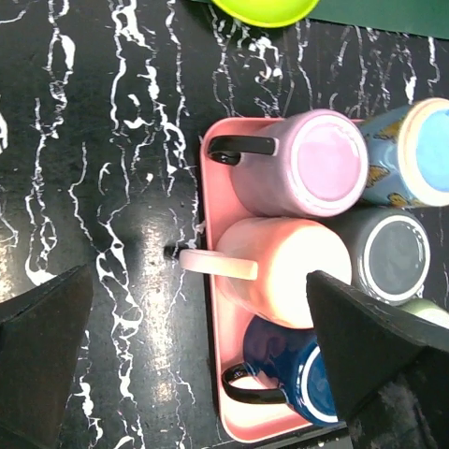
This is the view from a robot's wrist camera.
> From the camera's view, which side of the dark blue mug @ (x=282, y=355), right or left, is nearer to the gripper?
left
> After turning the picture upside down, would the pink mug @ (x=262, y=259) end up nearer the top edge than the dark blue mug @ (x=282, y=355)?
no
